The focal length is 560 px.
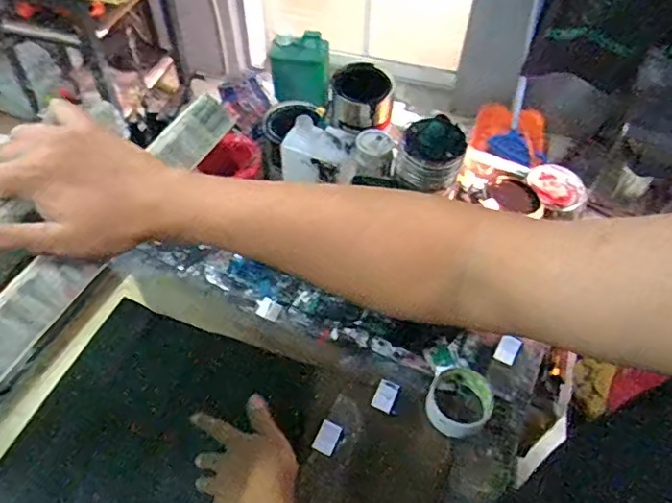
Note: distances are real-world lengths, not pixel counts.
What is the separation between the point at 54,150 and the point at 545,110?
2108 millimetres

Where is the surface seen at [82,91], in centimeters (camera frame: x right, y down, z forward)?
(-95.6, -60.2, 209.6)

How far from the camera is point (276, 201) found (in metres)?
0.409

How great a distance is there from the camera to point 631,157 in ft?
6.830

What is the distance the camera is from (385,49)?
279.6cm

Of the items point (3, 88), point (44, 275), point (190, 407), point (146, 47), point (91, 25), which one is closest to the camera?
point (44, 275)

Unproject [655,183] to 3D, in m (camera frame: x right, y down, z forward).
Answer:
(1.225, -0.260, 2.138)

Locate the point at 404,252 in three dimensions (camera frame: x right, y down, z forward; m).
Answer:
(0.049, 0.001, 0.396)

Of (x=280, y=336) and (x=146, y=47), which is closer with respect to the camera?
(x=280, y=336)

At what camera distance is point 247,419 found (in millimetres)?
622

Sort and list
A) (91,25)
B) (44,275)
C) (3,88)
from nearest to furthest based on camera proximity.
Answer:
(44,275) < (91,25) < (3,88)

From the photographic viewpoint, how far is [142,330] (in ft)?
2.692

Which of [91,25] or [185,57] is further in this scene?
[185,57]

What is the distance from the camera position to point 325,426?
2.487 ft

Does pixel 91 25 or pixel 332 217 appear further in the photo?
pixel 91 25

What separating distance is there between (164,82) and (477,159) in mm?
1740

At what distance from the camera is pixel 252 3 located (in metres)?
2.542

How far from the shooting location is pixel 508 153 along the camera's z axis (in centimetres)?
242.0

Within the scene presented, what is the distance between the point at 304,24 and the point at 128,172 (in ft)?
8.270

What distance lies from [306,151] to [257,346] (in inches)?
12.06

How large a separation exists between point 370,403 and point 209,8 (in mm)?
2044

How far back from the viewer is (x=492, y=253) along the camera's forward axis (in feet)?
1.241

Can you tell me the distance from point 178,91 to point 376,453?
82.64 inches
